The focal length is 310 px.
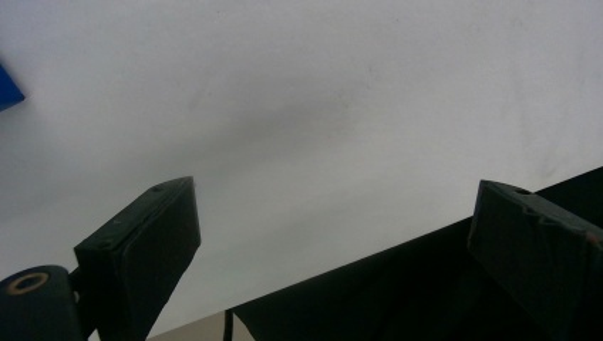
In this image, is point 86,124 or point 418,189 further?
point 418,189

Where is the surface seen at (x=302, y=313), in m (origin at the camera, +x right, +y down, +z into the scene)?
(0.000, 0.135, 0.292)

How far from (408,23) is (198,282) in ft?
0.567

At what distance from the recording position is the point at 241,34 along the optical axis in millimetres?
134

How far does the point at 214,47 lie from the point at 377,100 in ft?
0.262

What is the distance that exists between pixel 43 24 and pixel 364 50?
5.28 inches

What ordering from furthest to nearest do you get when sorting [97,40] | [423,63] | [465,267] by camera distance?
[465,267] > [423,63] > [97,40]

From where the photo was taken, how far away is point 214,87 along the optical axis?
0.140 meters

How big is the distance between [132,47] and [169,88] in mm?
21

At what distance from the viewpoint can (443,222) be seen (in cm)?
18.2

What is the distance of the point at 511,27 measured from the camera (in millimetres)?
148

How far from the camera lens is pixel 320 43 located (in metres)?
0.139

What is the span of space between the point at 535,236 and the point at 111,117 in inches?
6.28

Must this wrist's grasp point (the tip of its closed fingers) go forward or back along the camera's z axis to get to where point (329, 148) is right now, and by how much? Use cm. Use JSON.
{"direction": "forward", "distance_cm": 4.4}

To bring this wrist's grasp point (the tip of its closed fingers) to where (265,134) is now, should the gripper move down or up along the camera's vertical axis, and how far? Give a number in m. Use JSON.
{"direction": "up", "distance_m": 0.025}

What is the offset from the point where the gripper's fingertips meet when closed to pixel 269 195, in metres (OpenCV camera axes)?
(-0.026, 0.005, 0.048)

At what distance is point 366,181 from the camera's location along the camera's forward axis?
0.166m

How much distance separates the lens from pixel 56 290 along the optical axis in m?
0.056

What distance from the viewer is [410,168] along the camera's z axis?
0.167 meters

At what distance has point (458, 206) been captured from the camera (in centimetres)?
18.0

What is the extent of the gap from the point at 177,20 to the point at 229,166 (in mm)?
68

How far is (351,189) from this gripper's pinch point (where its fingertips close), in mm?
56

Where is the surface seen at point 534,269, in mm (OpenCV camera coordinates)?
(52, 22, 69)

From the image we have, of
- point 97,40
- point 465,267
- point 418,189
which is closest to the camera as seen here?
point 97,40

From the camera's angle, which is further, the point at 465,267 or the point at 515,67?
the point at 465,267

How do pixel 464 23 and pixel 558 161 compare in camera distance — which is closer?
pixel 464 23

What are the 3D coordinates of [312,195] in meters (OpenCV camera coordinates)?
(0.006, 0.013, 0.165)
